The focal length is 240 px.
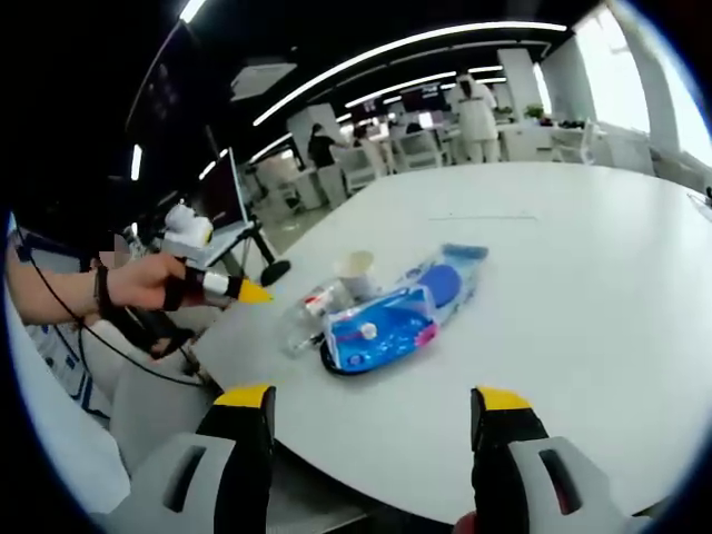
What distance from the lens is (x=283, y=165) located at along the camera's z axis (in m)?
4.123

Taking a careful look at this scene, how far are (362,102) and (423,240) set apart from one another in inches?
135.35

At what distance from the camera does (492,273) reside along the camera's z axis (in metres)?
0.347

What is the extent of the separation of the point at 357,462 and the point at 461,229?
1.562 ft

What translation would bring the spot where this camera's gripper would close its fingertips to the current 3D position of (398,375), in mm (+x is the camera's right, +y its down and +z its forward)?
(27, 62, 137)

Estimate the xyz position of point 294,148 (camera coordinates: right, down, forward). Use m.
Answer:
(-1.465, -2.615, 4.100)

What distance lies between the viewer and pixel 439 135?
2.654m

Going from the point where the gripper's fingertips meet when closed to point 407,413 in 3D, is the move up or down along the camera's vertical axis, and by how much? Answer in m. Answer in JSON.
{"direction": "down", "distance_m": 0.090}

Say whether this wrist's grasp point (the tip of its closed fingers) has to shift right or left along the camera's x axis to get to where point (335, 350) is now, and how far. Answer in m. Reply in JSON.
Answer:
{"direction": "left", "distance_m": 0.048}

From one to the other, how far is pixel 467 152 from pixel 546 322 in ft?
9.207

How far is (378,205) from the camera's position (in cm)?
80.8

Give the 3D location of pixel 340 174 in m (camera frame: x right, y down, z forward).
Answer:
(-0.360, -1.451, 3.069)

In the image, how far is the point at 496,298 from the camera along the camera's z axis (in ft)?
0.991

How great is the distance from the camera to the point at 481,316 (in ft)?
0.950

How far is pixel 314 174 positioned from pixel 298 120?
1.517 meters

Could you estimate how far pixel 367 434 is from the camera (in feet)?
0.700

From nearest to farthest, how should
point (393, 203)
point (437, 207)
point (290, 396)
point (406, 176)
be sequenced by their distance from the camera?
point (290, 396)
point (437, 207)
point (393, 203)
point (406, 176)

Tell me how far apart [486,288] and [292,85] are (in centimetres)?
465.5

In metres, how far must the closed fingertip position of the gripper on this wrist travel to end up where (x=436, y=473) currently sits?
0.140

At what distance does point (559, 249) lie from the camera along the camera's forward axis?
32.2cm

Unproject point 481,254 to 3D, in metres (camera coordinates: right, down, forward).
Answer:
(0.189, -0.039, 0.357)

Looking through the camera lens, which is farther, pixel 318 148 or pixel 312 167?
pixel 312 167

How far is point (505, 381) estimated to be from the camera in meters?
0.205

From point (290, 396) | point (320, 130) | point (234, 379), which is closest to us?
point (290, 396)

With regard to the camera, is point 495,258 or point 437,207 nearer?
point 495,258

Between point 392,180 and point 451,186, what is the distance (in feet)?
1.285

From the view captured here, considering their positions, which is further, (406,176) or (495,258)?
(406,176)
